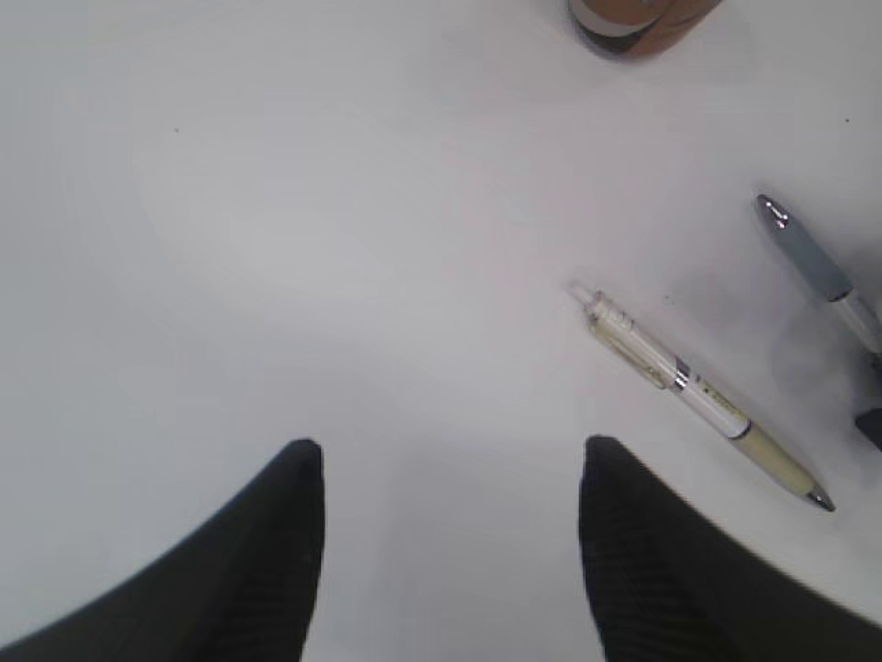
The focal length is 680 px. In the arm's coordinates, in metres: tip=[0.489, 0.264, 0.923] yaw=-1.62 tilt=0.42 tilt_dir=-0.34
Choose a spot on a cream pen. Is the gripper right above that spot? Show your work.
Cream pen: pixel (703, 402)
Spot straight below the gripper: (400, 400)
Offset right in the picture ≈ 0.125 m
Offset up in the picture ≈ 0.000 m
Picture right, in the arm's axes = (cos(yaw), sin(yaw)) = (cos(-1.62), sin(-1.62)) = (-0.049, -0.999)
Picture up, in the arm's axes = (-sin(yaw), cos(yaw)) = (0.999, -0.049)
Move = offset right × picture right + offset up × picture up = 0.125 × (-0.049, -0.999) + 0.000 × (0.999, -0.049) = (-0.006, -0.125) m
New position = tip + move = (0.489, 0.264) + (-0.006, -0.125) = (0.483, 0.139) m
Distance to move = √((-0.006)² + (-0.125)²) = 0.125 m
Lined up (within 0.02 m)? 0.125 ≥ 0.02, so no
